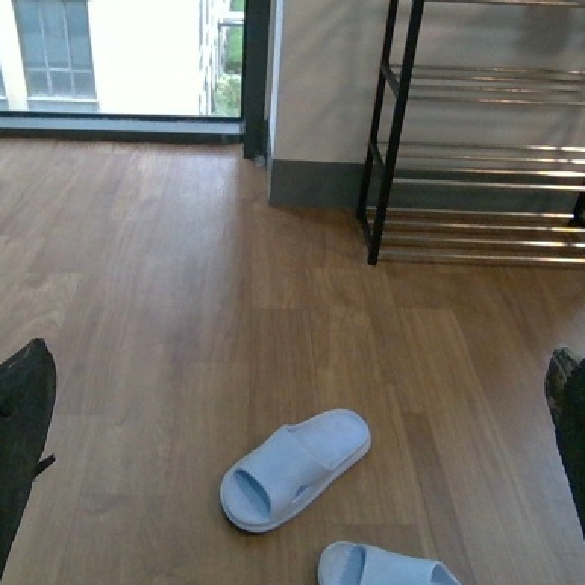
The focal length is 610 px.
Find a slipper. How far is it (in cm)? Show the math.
Position in the image: (293, 467)
Edges: (270, 437), (317, 495)
Span in the image = √((317 − 270)² + (495 − 437)²) = 75 px
Actual span ≈ 7.7 cm
Depth = focal length × actual span / span in the image = 610 × 7.7 / 75 = 62.6 cm
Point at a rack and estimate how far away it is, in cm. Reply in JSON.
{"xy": [563, 173], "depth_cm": 112.2}
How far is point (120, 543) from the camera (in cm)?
61.7
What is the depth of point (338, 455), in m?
0.668
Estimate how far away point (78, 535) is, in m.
0.622
